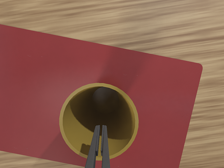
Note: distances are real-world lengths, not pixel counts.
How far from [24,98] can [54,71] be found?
6.9 cm

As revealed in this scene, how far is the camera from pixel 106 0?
0.23m

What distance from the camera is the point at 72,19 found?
237mm

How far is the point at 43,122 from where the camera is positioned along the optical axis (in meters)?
0.25

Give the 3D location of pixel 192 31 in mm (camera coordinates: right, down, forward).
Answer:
(127, -83, 236)

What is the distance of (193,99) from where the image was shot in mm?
244

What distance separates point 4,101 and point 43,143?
95 millimetres

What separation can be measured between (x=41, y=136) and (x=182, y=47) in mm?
274

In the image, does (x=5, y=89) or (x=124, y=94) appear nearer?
(x=124, y=94)

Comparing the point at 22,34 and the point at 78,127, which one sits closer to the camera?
the point at 78,127

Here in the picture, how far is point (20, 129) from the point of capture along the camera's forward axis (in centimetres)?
25.1

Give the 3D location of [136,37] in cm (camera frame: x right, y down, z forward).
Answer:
(3.8, -7.3, 23.8)

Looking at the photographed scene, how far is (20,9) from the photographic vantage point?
236mm

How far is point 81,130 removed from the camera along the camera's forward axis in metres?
0.17

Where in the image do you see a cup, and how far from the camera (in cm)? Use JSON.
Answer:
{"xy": [97, 112], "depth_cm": 23.5}

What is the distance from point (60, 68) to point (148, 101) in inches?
5.97

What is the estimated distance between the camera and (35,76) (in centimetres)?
24.4

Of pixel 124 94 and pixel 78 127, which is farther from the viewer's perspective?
pixel 78 127
